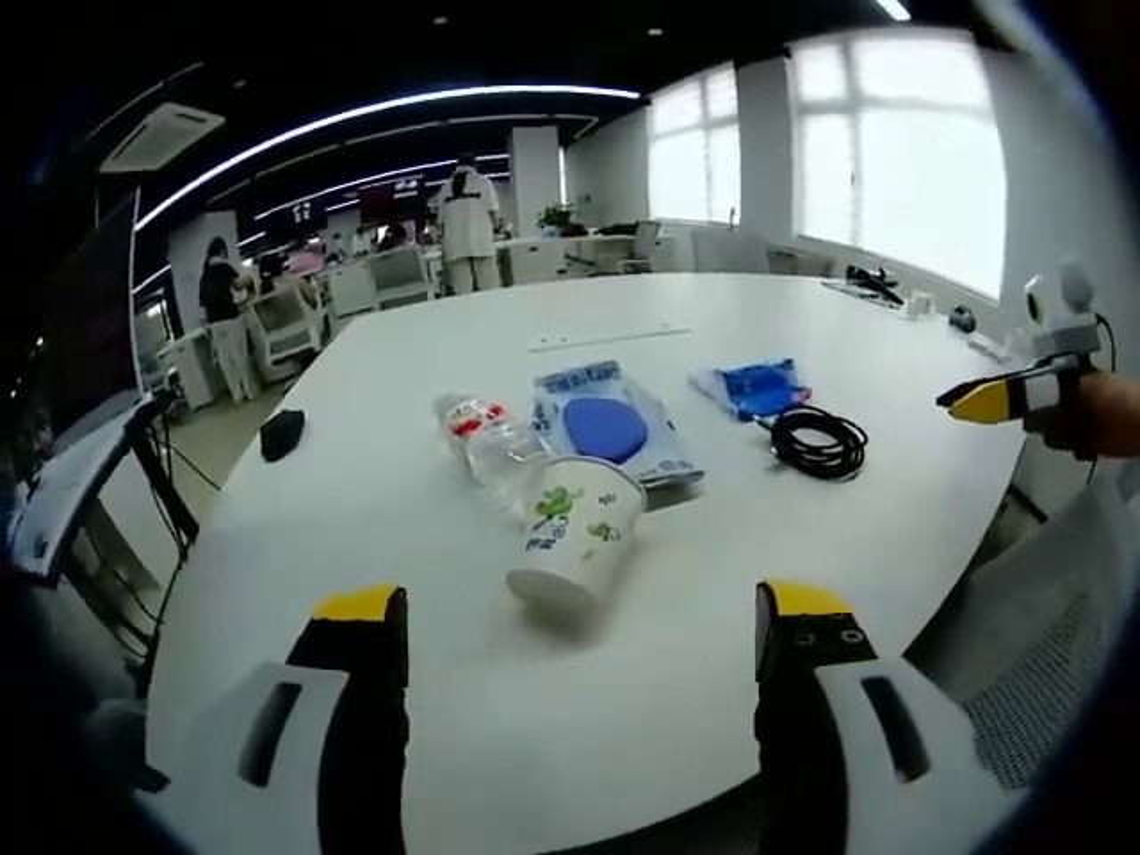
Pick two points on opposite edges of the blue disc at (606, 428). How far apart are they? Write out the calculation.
Actual size ~ 8.7 cm
Edge pixels: (563, 417), (646, 439)
Size in the image = sqrt((646 - 563)**2 + (439 - 417)**2) = 86 px
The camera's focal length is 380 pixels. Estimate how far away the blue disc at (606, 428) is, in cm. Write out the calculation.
Depth = focal length * actual size / size in the image = 380 * 8.7 / 86 = 38.4 cm
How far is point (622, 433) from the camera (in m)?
0.347
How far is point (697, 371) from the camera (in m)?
0.492
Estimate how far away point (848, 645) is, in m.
0.061
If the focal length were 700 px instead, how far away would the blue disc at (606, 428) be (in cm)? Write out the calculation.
Depth = focal length * actual size / size in the image = 700 * 8.7 / 86 = 70.8 cm
